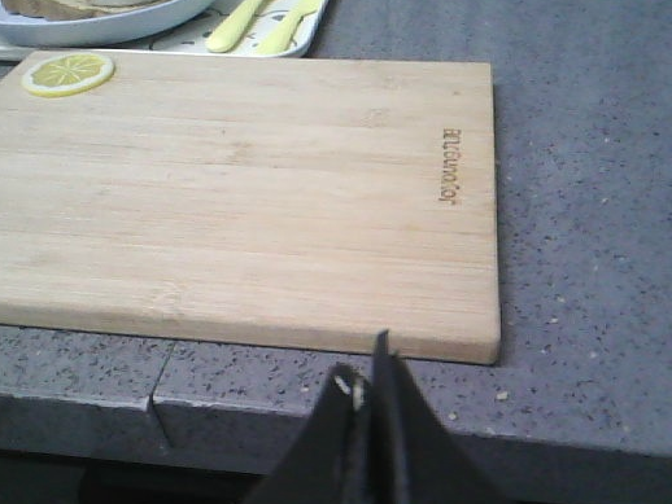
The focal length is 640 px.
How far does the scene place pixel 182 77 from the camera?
1.424ft

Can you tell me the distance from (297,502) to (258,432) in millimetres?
201

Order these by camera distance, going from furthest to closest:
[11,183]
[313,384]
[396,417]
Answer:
[11,183] > [313,384] > [396,417]

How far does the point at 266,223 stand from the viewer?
317mm

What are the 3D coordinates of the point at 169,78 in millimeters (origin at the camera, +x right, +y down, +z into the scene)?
(-112, -117, 433)

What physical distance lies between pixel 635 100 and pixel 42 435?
15.46 inches

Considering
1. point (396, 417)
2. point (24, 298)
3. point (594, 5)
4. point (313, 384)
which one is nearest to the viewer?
point (396, 417)

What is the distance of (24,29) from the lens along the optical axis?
0.47m

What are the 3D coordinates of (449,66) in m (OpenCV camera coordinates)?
(0.076, -0.125, 0.425)

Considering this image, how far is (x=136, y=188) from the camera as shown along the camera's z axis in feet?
1.13

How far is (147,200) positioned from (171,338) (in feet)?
0.28

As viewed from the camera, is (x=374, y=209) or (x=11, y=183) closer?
(x=374, y=209)

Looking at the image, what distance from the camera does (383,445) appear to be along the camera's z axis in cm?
9.1

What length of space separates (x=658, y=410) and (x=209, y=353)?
18.4 centimetres

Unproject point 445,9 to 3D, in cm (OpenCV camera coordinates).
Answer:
(9.3, -20.6, 53.7)

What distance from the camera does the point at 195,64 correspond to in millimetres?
446

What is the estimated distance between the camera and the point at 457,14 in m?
0.53

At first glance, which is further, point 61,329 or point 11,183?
point 11,183

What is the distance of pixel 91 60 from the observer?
17.76 inches

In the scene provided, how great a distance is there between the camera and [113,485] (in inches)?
12.86

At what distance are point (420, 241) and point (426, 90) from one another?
143 mm

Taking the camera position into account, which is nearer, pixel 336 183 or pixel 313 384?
pixel 313 384

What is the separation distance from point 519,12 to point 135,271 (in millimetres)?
395
